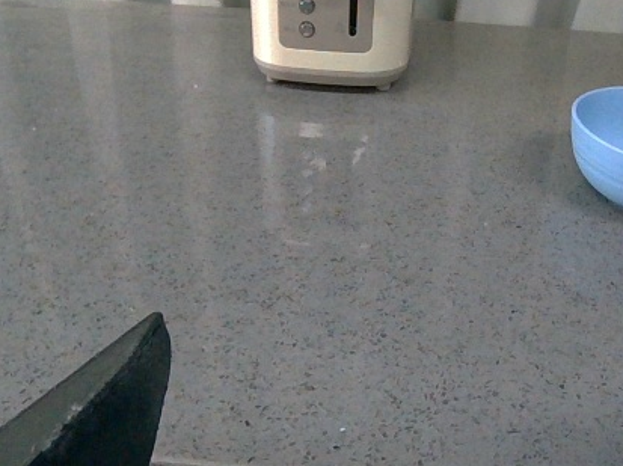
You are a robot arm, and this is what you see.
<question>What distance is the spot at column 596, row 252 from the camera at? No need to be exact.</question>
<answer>About 36 cm.</answer>
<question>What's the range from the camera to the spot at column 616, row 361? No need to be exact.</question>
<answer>The spot at column 616, row 361 sits about 28 cm away.</answer>
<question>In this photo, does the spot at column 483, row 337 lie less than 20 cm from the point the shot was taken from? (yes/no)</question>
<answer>no</answer>
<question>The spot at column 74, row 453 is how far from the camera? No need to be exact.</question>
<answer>Roughly 8 cm from the viewpoint.</answer>
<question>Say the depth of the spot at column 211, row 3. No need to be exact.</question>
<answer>I'd estimate 82 cm.</answer>
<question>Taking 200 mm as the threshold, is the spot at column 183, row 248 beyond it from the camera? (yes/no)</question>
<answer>yes</answer>
